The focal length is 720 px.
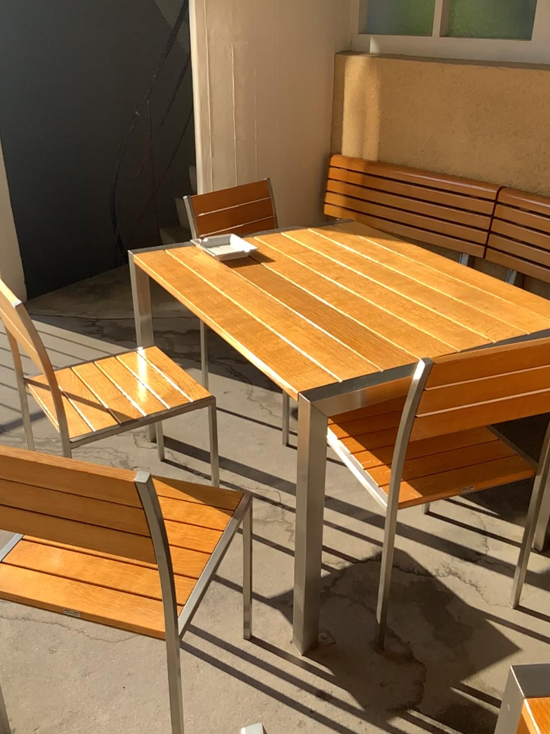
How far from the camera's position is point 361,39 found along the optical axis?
3.75 metres

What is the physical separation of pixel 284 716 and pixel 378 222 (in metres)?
2.53

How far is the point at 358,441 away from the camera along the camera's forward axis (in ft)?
6.42

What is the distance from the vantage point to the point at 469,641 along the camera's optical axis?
1.88 meters

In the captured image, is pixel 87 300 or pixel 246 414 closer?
pixel 246 414

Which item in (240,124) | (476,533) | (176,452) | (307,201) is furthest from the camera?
(307,201)

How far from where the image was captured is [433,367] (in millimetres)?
1481

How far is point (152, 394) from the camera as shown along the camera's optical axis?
2.10 metres

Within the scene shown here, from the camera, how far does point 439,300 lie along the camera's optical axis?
2044 mm

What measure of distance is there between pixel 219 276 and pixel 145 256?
0.33 m

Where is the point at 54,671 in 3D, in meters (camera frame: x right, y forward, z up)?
(-0.55, 1.77, -0.76)

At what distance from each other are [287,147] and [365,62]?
1.76ft

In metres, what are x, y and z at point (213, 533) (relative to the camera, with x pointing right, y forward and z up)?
(-0.14, 1.59, -0.37)

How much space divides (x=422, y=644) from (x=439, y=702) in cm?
18

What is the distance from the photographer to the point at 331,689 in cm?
174

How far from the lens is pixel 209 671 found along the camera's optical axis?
179 centimetres

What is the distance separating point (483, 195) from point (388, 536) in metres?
1.90

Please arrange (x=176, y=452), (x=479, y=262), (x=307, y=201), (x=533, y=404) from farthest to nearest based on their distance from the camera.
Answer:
(x=307, y=201) → (x=479, y=262) → (x=176, y=452) → (x=533, y=404)

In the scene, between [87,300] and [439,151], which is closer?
[439,151]

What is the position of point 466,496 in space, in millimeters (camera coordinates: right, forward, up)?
(659, 2480, -444)

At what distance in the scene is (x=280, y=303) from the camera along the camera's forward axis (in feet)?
6.61

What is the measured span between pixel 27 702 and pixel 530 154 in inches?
103

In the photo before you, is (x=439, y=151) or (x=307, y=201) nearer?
(x=439, y=151)
